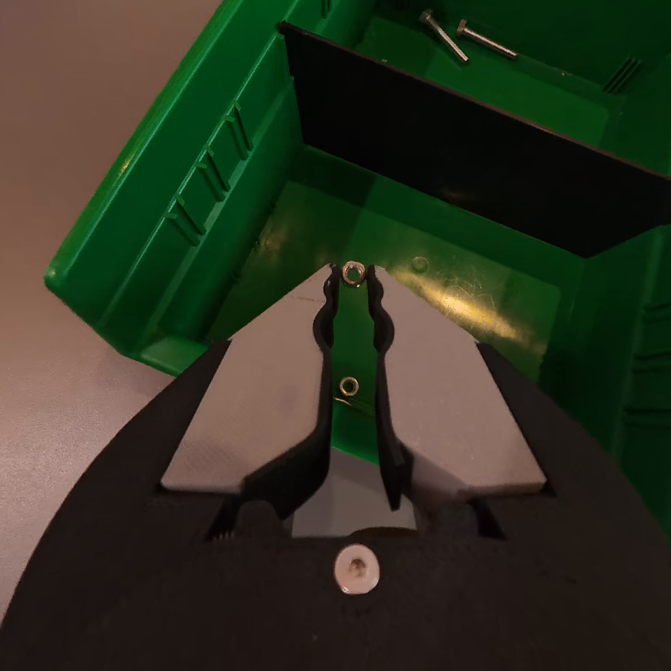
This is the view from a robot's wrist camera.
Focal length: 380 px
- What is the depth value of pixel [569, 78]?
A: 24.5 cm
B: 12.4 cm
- A: 24.5 cm
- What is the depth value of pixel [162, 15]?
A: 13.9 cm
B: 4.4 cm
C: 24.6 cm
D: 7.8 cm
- C: 24.6 cm
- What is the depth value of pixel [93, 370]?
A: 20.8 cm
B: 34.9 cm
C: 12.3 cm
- A: 20.8 cm
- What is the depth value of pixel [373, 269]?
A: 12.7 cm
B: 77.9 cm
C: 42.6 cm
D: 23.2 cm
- A: 12.7 cm
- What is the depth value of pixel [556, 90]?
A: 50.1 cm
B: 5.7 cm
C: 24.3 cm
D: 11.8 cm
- C: 24.3 cm
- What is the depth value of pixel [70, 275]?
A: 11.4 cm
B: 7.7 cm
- A: 11.4 cm
